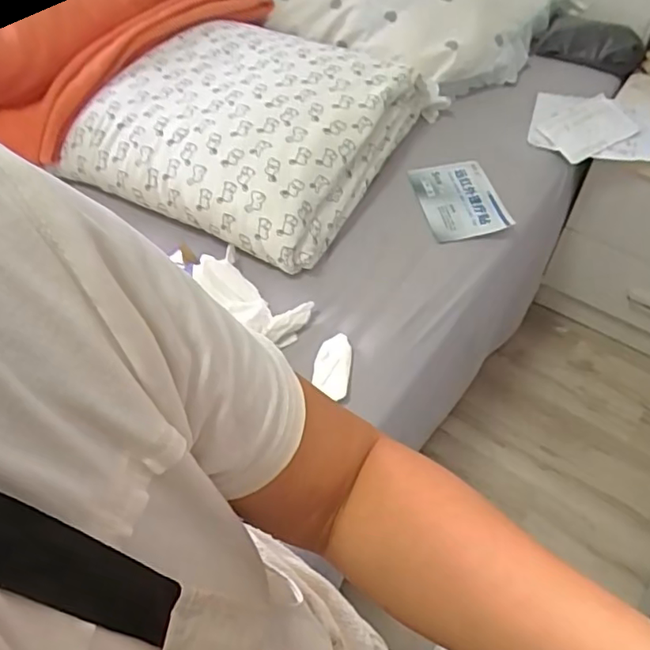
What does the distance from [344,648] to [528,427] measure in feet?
2.68

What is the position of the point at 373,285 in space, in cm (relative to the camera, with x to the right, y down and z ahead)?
(6.9, -5.7, 82.7)

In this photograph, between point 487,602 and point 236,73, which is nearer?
point 487,602

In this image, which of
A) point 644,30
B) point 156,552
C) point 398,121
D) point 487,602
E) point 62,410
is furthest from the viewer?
point 644,30

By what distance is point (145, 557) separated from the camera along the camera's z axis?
0.725 feet

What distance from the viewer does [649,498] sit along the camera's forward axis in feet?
3.75

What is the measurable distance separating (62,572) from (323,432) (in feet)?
0.50

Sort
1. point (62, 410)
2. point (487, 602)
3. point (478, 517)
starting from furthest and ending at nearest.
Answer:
1. point (478, 517)
2. point (487, 602)
3. point (62, 410)

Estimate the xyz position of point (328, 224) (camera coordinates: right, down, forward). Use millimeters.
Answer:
(5, -145, 839)

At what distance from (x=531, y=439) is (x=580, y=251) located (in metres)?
0.40

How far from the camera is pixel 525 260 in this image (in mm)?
1059

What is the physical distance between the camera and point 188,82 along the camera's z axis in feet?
2.95

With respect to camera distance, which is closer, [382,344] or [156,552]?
[156,552]

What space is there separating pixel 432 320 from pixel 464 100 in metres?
0.48

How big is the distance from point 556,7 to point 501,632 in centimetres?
116.2

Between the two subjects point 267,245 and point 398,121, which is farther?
point 398,121

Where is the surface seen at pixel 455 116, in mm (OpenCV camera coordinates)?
(227, -364, 1013)

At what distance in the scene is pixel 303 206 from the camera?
0.80m

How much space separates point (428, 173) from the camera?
0.95 meters

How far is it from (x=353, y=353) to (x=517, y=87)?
661 millimetres

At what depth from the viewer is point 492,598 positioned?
9.79 inches

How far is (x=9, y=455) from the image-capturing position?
181mm

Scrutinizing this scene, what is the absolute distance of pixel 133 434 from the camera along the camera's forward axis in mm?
207
